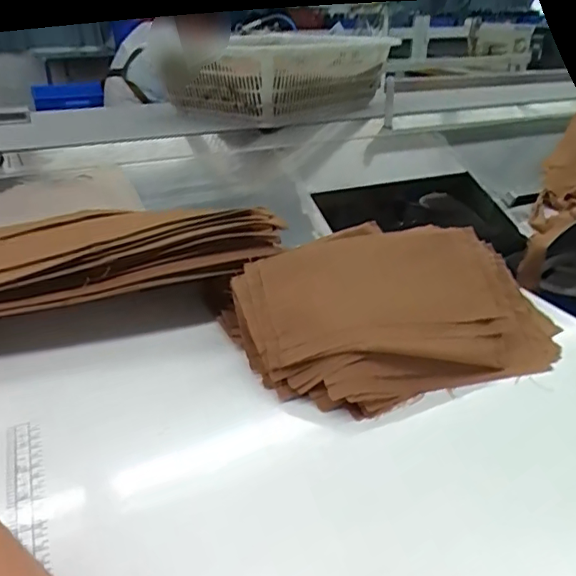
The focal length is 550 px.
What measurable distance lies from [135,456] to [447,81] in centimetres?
95.1

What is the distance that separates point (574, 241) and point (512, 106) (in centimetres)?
33.7

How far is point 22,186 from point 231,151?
1.222ft

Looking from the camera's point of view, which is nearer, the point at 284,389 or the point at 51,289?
the point at 284,389

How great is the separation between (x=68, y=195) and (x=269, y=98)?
15.07 inches

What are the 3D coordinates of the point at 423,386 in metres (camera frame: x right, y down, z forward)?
(0.110, 0.080, 0.446)

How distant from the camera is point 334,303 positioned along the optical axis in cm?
46.2

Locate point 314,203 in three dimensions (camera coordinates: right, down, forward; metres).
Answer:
(0.045, -0.142, 0.921)

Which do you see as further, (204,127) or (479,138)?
(479,138)

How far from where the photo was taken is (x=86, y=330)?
1.968 feet

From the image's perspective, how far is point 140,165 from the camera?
955 mm

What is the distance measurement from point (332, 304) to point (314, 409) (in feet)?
0.29

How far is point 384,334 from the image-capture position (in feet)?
1.47

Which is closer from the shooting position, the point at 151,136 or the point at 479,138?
the point at 151,136

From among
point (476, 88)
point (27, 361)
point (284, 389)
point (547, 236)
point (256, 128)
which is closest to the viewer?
point (284, 389)

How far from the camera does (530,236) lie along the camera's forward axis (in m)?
0.96

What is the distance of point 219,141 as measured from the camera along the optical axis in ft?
3.47

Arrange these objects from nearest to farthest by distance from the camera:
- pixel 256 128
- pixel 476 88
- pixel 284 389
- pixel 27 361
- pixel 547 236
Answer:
pixel 284 389 < pixel 27 361 < pixel 547 236 < pixel 256 128 < pixel 476 88

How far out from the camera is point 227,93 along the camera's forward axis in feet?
3.40

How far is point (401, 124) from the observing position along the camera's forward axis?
110.2cm

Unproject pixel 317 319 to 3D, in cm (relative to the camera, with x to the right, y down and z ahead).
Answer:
(2.5, 2.6, 45.6)

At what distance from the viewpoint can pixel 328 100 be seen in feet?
3.60

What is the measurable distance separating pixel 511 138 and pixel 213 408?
0.95m
